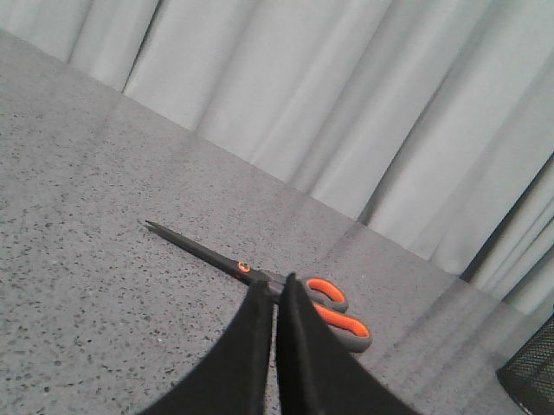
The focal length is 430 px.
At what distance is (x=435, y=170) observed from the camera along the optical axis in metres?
0.659

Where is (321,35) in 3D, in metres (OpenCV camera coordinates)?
(0.059, -0.207, 0.572)

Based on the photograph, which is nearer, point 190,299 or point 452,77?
point 190,299

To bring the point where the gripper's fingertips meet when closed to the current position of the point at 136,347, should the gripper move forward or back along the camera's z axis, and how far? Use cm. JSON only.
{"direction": "forward", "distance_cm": 10.1}

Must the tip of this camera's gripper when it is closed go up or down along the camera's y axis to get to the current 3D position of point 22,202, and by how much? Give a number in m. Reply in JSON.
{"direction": "up", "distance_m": 0.025}

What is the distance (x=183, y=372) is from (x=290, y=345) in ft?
0.503

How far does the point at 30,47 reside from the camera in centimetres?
51.7

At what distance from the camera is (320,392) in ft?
0.218

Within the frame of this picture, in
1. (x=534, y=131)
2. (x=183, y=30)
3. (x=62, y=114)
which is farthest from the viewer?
(x=534, y=131)

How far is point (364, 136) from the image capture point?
0.613 m

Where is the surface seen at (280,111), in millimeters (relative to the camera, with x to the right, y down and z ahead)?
(5, -112, 602)

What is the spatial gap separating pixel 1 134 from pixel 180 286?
0.584 ft

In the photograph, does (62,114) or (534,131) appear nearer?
(62,114)

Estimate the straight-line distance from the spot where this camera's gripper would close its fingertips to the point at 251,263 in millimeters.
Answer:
249

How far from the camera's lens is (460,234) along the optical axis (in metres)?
0.748

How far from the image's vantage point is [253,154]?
2.035 feet

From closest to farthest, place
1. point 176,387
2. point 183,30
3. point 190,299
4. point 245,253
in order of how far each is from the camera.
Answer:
1. point 176,387
2. point 190,299
3. point 245,253
4. point 183,30

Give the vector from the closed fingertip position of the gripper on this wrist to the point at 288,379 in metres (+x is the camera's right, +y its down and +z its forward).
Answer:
(0.003, 0.005, -0.030)

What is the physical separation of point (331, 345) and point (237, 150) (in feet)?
1.808

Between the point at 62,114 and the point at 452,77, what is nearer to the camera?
the point at 62,114

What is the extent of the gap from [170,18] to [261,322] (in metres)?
0.520

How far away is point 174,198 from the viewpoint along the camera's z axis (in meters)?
0.385

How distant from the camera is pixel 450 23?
1.889 ft

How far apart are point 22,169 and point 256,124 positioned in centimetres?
35.7

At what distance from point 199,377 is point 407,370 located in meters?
0.332

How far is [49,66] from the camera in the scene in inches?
19.59

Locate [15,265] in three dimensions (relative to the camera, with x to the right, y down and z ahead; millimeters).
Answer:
(-132, 38, 218)
